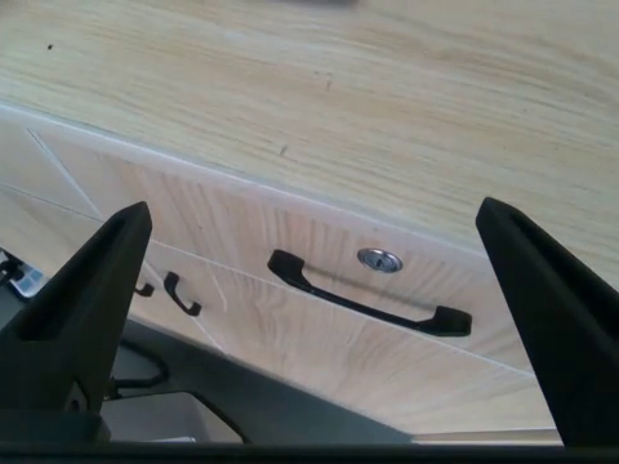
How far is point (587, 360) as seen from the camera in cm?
8.0

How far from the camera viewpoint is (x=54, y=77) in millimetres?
233

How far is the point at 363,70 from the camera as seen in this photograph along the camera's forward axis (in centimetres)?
25.8

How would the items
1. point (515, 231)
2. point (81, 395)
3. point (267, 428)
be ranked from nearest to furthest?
point (81, 395), point (515, 231), point (267, 428)

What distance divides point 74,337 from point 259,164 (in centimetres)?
16.0

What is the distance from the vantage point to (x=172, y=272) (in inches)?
18.01

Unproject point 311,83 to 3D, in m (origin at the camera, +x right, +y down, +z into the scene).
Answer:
(0.001, -0.089, 0.249)

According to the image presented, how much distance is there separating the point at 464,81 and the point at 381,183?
98 millimetres

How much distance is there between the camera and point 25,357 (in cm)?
6.7

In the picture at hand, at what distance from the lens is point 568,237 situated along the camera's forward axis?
0.224 m

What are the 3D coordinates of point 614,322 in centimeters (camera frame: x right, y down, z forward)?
(5.9, 1.8, 8.4)

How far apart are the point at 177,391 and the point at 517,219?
3.349 ft

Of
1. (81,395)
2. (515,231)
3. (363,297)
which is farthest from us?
(363,297)

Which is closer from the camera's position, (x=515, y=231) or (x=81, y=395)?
(x=81, y=395)

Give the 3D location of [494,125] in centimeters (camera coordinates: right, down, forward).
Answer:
(10.9, -6.3, 25.1)

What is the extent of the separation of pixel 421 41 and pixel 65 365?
27.9 cm

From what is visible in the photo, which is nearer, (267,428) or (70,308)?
(70,308)

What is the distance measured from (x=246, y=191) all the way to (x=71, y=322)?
15.8 cm

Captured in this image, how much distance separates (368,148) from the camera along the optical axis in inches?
9.20

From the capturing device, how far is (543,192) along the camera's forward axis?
0.769 ft

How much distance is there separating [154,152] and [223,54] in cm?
8.0

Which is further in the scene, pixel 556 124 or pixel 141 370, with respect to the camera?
pixel 141 370

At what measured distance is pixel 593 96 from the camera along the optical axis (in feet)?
0.891
